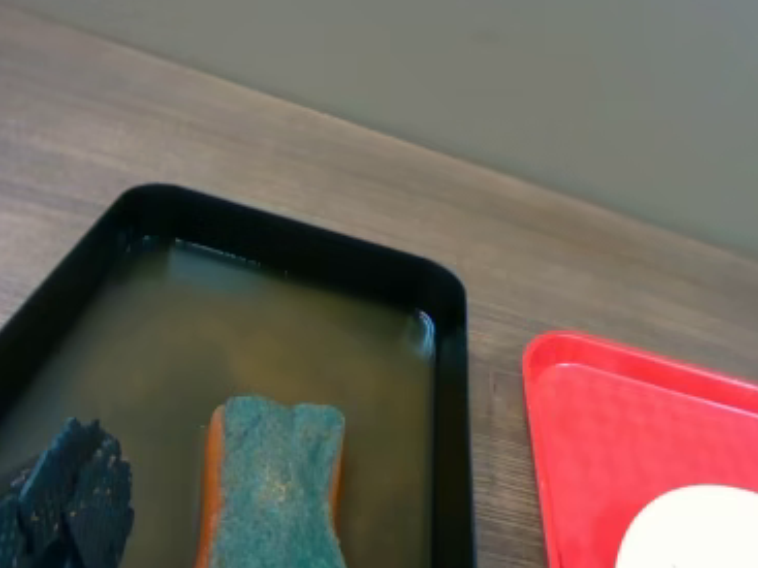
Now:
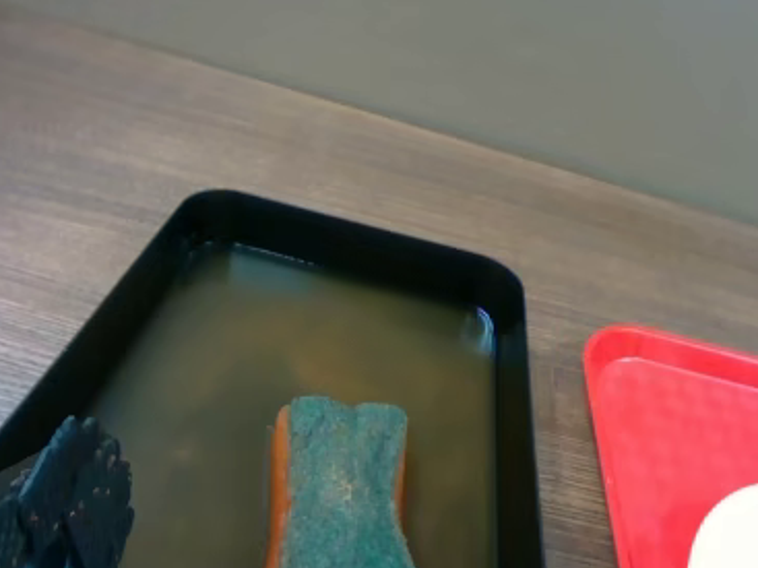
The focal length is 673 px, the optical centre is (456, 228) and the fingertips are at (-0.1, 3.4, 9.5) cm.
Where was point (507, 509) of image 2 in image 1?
[441, 511]
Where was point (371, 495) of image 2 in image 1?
[305, 496]
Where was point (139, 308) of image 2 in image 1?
[70, 303]
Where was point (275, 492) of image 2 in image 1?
[207, 493]
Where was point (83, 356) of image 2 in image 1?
[8, 351]
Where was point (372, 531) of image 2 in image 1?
[305, 533]
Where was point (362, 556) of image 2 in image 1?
[294, 558]
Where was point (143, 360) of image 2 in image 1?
[72, 356]
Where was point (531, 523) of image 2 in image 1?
[466, 525]
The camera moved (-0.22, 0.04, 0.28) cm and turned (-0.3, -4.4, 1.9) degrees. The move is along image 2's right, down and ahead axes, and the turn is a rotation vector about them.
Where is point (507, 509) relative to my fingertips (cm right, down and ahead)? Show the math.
In image 1: (441, 511)
Lens distortion: small
Without the rotation = (441, 511) rotated by (0.3, 4.4, -1.9) degrees = (502, 507)
Parallax in x = 502 - 507 = -5 px, too small to triangulate
Depth ≈ 27.3 cm
Right of the camera = (x - centre x) · depth / focal length = (507 - 456) · 27.3 / 673 = 2.1 cm
Down from the camera = (y - centre y) · depth / focal length = (509 - 228) · 27.3 / 673 = 11.4 cm
Offset = (right, down, depth) - fingertips = (2.1, 11.4, 27.3) - (-0.1, 3.4, 9.5) = (2.2, 8.0, 17.8) cm
Would closing now pinch that exact spot? no
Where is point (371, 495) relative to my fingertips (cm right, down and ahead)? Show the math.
In image 1: (305, 496)
Lens distortion: small
Without the rotation = (305, 496) rotated by (0.3, 4.4, -1.9) degrees = (367, 492)
Parallax in x = 367 - 371 = -4 px, too small to triangulate
Depth ≈ 24.1 cm
Right of the camera = (x - centre x) · depth / focal length = (371 - 456) · 24.1 / 673 = -3.0 cm
Down from the camera = (y - centre y) · depth / focal length = (495 - 228) · 24.1 / 673 = 9.6 cm
Offset = (right, down, depth) - fingertips = (-3.0, 9.6, 24.1) - (-0.1, 3.4, 9.5) = (-2.9, 6.2, 14.6) cm
Would closing now pinch that exact spot? no
